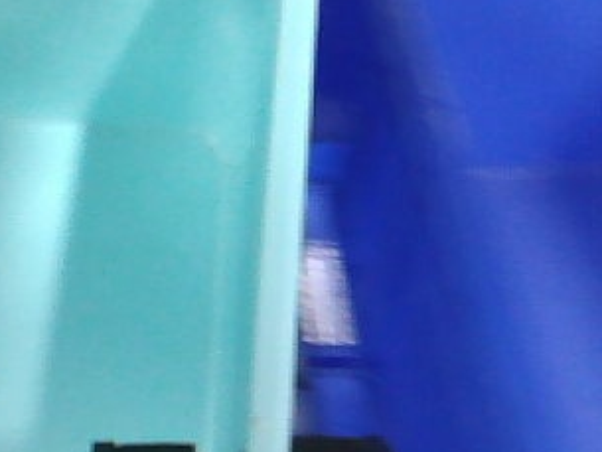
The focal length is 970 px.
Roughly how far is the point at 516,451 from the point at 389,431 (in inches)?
5.85

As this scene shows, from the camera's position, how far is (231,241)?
0.781 ft

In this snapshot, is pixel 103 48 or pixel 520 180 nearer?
pixel 103 48

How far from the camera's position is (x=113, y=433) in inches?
8.48

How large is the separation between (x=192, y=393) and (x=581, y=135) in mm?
397

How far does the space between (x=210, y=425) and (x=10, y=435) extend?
0.04 m

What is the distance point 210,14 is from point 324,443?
14.9 cm

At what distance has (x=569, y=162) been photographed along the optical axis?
0.58 m

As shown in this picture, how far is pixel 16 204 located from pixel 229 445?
13.1cm

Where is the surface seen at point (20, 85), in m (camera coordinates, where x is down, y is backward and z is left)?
(-0.034, -0.239, 0.069)

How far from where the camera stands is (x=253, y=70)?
0.527 ft

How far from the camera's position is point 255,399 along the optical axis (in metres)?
0.11

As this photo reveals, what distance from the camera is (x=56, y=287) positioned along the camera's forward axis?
0.21m

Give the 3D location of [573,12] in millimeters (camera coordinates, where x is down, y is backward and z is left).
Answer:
(-106, -504, -134)

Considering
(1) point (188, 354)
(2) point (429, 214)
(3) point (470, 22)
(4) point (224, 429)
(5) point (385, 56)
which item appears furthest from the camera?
(3) point (470, 22)

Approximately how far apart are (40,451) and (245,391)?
11.4 centimetres

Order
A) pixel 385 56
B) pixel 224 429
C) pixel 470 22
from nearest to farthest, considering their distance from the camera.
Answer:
pixel 224 429, pixel 385 56, pixel 470 22

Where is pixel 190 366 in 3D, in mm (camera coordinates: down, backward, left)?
(32, -223, 25)

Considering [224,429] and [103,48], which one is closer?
[224,429]

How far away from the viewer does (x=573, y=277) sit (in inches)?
21.01

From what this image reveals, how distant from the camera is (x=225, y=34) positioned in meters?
0.23

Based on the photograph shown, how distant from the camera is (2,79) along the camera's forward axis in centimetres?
23.8

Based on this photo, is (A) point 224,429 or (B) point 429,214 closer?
(A) point 224,429
